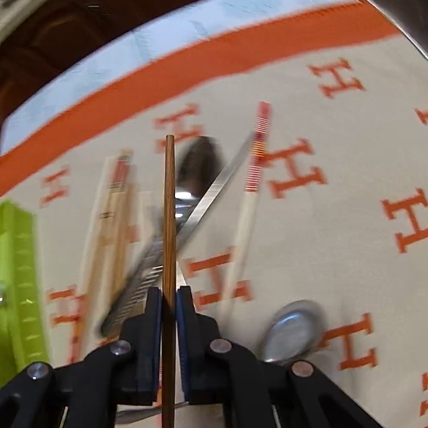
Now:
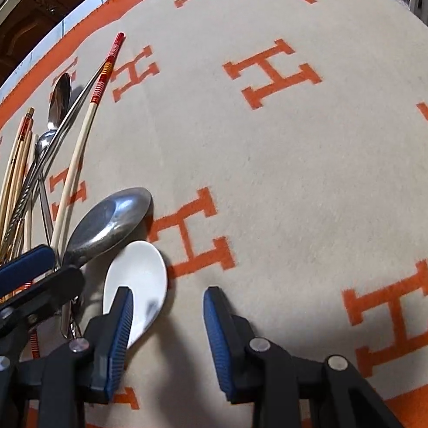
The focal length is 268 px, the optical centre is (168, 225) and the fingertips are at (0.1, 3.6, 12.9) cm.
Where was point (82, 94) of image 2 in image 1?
[228, 170]
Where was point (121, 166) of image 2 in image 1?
[294, 276]
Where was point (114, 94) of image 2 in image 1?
[272, 186]
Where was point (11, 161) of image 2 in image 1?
[103, 213]
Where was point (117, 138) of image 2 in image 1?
[286, 244]
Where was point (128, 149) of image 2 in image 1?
[302, 262]
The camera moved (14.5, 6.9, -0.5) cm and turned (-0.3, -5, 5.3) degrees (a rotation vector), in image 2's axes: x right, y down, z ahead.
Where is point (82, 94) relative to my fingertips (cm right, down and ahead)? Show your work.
In image 1: (228, 170)
Lens distortion: too large to triangulate
Estimated depth ≈ 22.0 cm
Right of the camera ≈ -8.0 cm
Down from the camera ≈ -12.3 cm
From the fingertips = (right, down, depth) - fingertips = (-8.0, -12.3, 22.0) - (0.1, 3.6, 12.9) = (-8.1, -15.9, 9.1) cm
Between the fingers? no
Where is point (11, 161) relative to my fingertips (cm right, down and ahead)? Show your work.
In image 1: (103, 213)
Lens distortion: too large to triangulate
Estimated depth ≈ 27.3 cm
Right of the camera ≈ -18.5 cm
Down from the camera ≈ -7.6 cm
From the fingertips = (right, down, depth) - fingertips = (-18.5, -7.6, 27.3) - (0.1, 3.6, 12.9) = (-18.6, -11.2, 14.4) cm
Between the fingers? no
